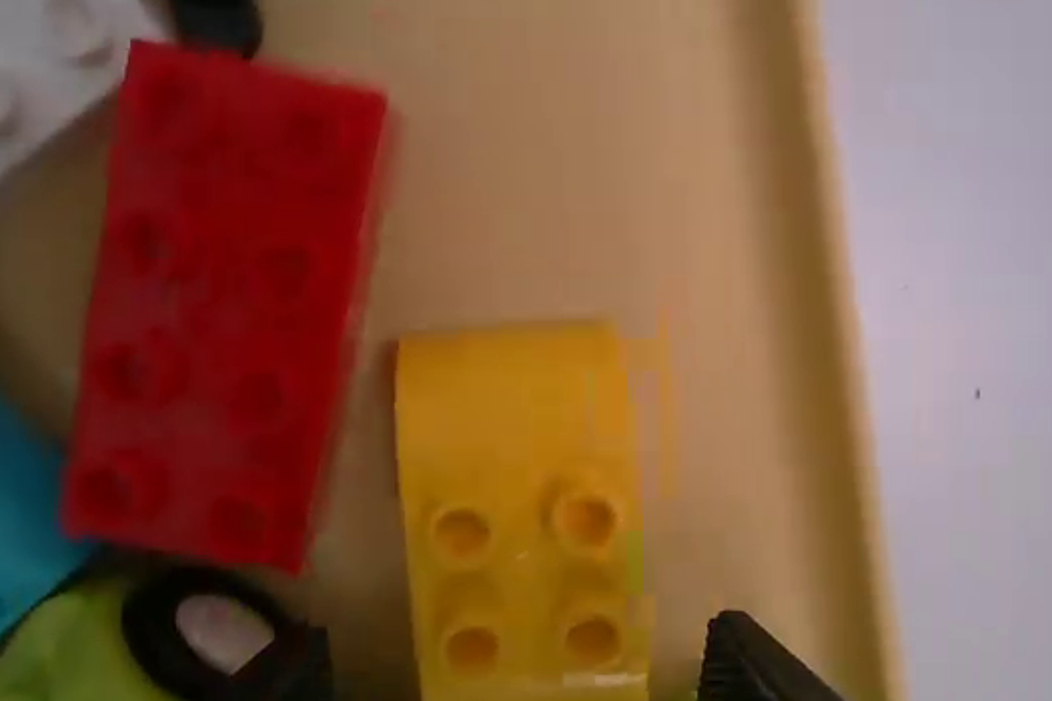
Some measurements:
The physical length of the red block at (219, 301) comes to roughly sixty-four millimetres.
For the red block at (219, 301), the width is thirty-three millimetres.
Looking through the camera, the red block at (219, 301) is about ninety-nine millimetres away.
